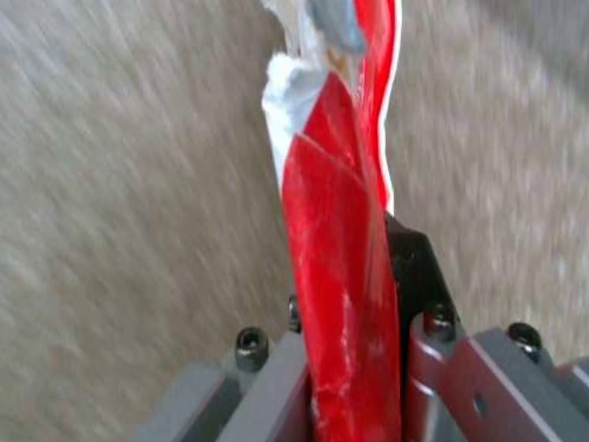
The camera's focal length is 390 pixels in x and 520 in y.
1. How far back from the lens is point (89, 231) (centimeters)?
Around 15.4 cm.
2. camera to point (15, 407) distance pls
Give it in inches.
Around 5.4 in.
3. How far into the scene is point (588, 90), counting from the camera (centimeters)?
Around 19.8 cm.
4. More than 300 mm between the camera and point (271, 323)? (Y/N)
N.
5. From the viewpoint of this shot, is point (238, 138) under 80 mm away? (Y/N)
N.
